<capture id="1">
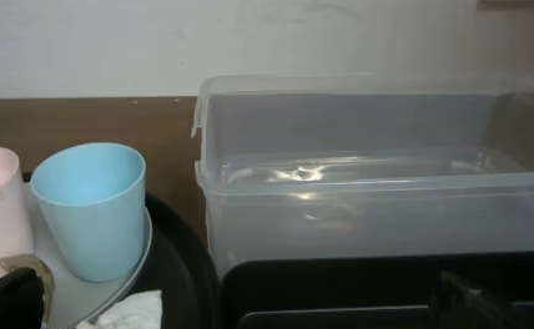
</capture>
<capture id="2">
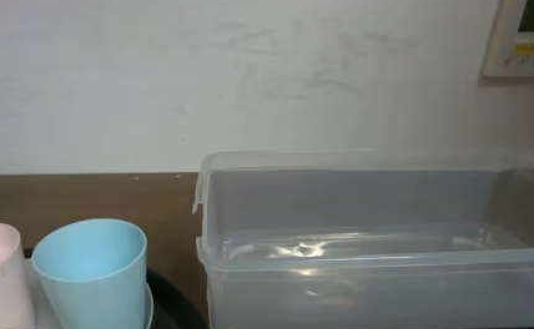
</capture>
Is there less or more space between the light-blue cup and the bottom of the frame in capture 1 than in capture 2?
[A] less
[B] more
B
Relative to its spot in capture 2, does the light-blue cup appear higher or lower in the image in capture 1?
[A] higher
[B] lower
A
